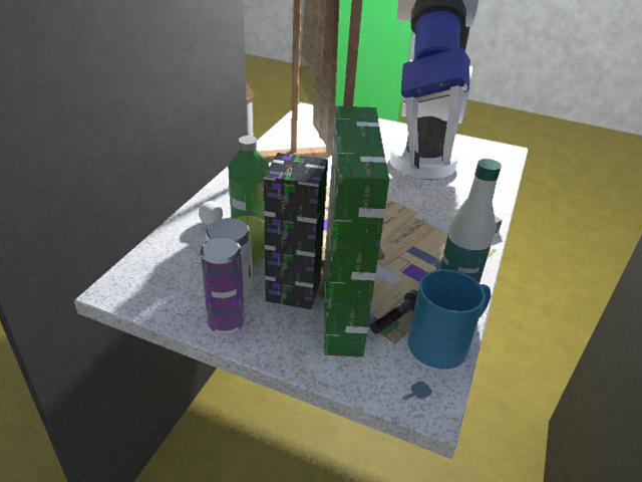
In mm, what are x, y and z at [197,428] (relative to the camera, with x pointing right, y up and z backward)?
(-369, -557, -1613)

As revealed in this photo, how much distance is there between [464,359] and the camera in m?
0.745

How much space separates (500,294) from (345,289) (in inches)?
65.01

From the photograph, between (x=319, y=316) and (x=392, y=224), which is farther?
(x=392, y=224)

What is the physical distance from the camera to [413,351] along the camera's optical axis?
747 mm

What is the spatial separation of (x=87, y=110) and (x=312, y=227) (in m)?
0.505

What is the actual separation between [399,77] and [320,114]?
6.638 ft

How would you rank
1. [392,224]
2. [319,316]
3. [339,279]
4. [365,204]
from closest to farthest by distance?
1. [365,204]
2. [339,279]
3. [319,316]
4. [392,224]

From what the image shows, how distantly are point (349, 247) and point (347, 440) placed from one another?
114.2 cm

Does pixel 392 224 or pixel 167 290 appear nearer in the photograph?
pixel 167 290

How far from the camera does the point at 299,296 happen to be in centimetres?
79.7

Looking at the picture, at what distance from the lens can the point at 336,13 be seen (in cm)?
79.5

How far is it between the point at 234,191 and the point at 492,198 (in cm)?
41.7

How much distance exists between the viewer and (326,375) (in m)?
0.714

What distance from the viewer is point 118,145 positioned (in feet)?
3.436

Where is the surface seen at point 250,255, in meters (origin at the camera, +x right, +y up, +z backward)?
(-0.102, -0.021, -0.784)

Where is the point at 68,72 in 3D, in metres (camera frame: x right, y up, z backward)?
(-0.416, 0.277, -0.883)

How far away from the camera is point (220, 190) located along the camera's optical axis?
106.2cm

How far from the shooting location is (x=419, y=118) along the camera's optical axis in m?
1.094

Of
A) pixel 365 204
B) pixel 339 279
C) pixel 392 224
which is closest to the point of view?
pixel 365 204

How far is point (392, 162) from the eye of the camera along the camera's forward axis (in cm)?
116.1

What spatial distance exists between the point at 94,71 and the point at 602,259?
218.4cm

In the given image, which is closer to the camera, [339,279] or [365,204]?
[365,204]
